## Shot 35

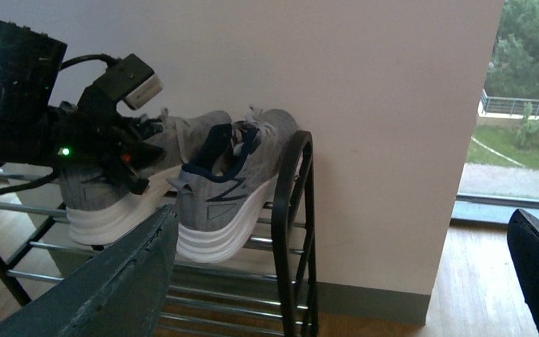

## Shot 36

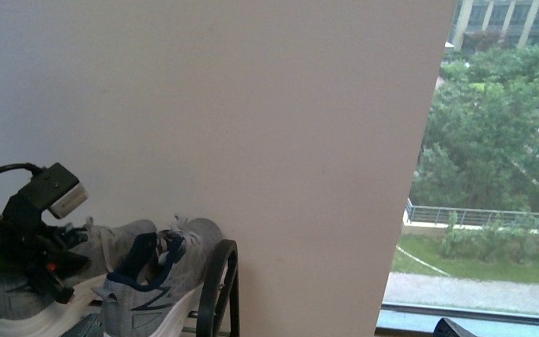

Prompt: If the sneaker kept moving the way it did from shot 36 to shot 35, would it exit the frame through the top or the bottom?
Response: the top

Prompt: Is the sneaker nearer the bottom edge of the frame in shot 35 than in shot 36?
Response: no

